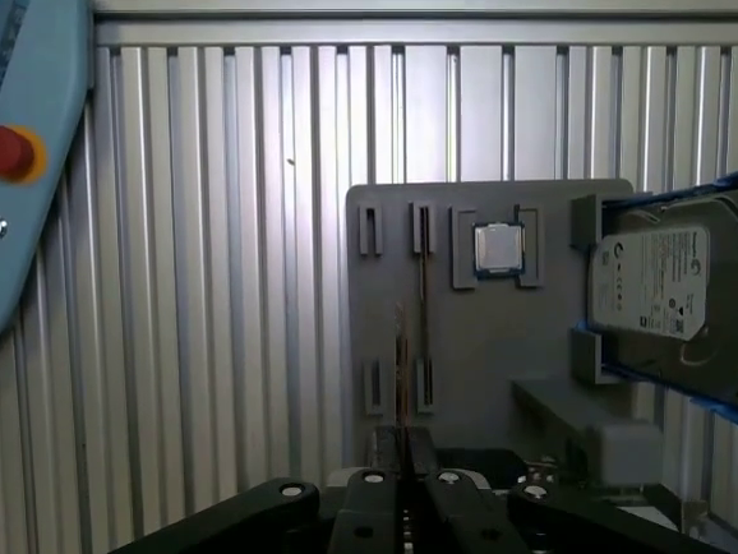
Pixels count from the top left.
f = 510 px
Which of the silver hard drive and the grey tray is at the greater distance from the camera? grey tray
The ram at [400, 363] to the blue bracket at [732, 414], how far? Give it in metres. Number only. 0.192
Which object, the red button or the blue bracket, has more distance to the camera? red button
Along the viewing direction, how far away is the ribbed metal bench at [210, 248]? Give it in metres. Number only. 0.360
